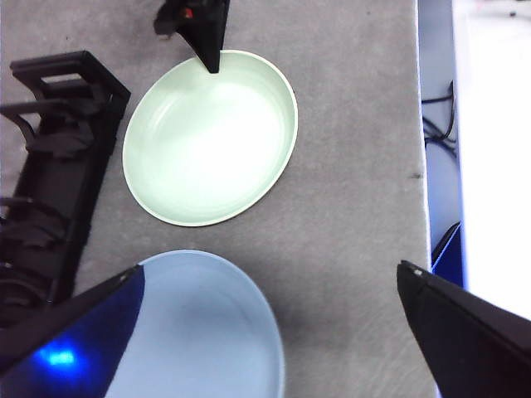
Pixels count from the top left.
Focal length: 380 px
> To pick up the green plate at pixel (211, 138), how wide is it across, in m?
About 0.203 meters.
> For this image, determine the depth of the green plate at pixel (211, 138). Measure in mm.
I'd say 423 millimeters.
